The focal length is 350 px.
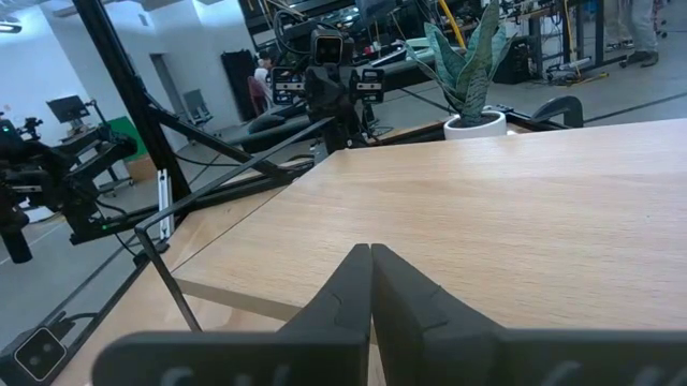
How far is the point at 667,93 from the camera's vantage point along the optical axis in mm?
3000

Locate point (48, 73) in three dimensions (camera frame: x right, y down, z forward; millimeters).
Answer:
(-3809, -1606, 4490)

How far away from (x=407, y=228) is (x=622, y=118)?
11.612 feet

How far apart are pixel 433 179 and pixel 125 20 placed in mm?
6057

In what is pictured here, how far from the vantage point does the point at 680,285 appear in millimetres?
107

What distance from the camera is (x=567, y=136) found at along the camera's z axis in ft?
0.747

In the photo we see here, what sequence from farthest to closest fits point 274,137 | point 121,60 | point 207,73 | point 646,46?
point 207,73 → point 646,46 → point 274,137 → point 121,60

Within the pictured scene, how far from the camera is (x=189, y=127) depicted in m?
0.715

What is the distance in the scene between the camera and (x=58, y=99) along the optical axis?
4546 millimetres

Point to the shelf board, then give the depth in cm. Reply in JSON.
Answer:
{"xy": [515, 204], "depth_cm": 16.9}

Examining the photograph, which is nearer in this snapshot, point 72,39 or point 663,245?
point 663,245

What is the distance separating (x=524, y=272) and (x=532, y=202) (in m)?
0.054

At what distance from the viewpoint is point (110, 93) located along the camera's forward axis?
488.9 centimetres

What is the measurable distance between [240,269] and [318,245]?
0.140 ft

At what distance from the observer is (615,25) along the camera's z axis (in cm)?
402.3

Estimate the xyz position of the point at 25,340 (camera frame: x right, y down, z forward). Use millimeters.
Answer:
(-331, 151, 362)

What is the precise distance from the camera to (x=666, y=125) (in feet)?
0.676

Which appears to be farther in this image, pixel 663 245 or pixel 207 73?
pixel 207 73
